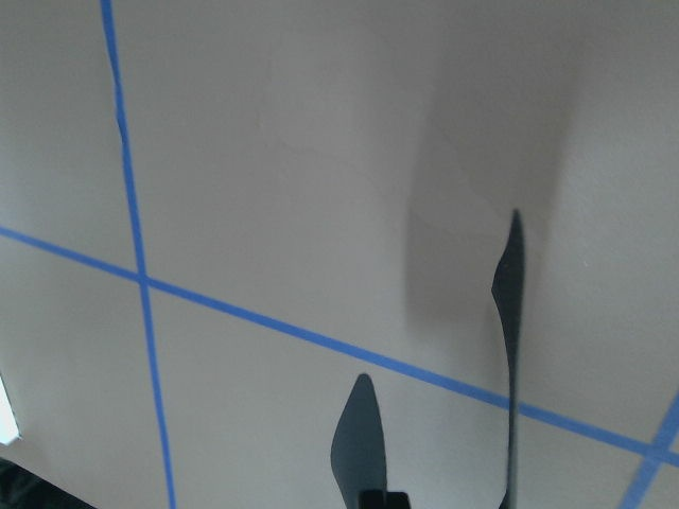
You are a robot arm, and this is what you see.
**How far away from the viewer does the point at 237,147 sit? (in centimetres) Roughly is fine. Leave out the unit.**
35

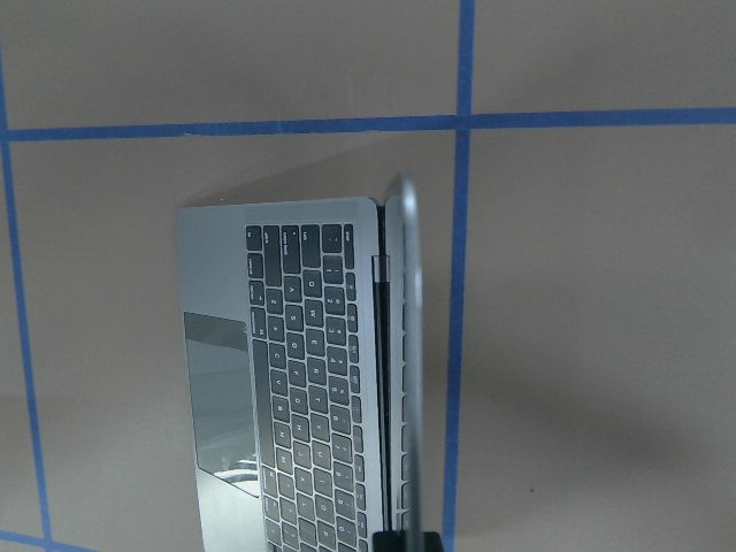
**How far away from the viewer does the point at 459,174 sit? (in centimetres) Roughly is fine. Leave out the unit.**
37

